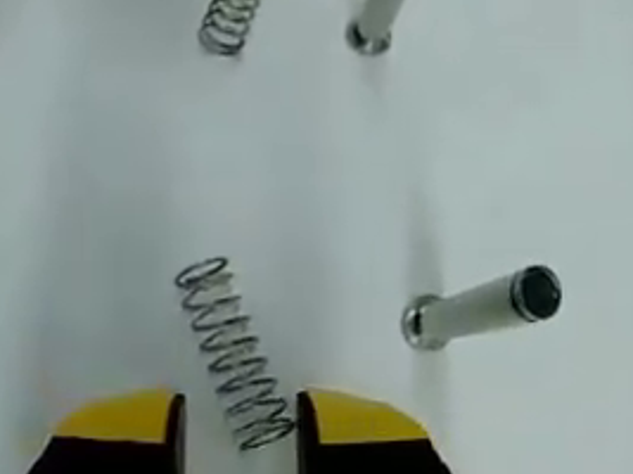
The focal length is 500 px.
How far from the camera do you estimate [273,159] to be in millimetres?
152

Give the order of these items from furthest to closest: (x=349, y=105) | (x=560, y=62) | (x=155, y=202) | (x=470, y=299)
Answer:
(x=560, y=62) > (x=349, y=105) > (x=155, y=202) > (x=470, y=299)

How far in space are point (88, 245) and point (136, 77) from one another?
0.058 m

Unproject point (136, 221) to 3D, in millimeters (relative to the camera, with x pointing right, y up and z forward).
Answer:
(-52, 4, 138)

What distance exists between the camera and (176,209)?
142 mm

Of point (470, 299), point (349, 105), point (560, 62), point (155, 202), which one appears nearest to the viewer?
point (470, 299)

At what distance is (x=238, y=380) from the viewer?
0.429 ft

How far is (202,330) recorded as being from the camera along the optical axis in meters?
0.134

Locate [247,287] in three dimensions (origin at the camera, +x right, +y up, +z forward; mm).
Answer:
(-19, -14, 140)

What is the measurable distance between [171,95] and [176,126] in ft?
0.038

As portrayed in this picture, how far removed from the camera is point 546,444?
14.7 cm

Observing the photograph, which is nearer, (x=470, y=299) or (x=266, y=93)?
(x=470, y=299)

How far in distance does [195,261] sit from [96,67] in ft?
0.244

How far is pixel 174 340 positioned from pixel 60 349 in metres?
0.032

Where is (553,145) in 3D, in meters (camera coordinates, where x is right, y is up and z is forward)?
(0.093, 0.032, 0.178)

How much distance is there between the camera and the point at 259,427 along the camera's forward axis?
0.129 meters

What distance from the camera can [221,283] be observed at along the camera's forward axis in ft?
0.451

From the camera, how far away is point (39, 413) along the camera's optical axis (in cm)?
11.7

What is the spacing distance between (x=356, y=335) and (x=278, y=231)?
38mm

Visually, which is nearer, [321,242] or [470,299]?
[470,299]

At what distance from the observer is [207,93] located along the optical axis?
15.4 cm

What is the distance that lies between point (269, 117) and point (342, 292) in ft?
0.195
